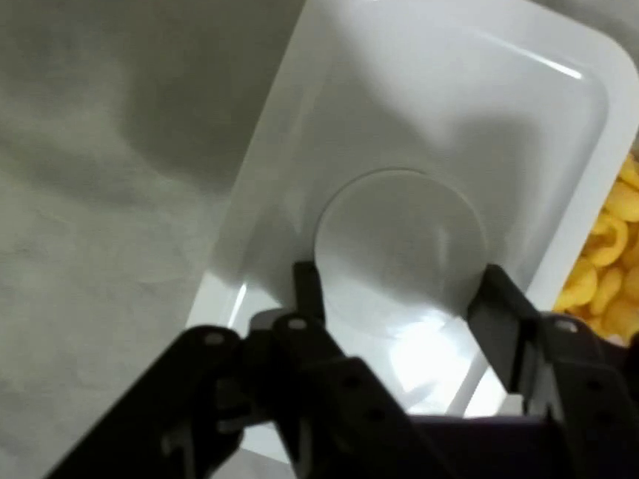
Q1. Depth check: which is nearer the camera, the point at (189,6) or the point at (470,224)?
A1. The point at (470,224).

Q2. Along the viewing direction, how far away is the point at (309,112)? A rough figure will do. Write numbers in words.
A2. One hundred sixty-seven millimetres.

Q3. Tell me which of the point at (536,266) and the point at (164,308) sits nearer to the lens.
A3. The point at (536,266).

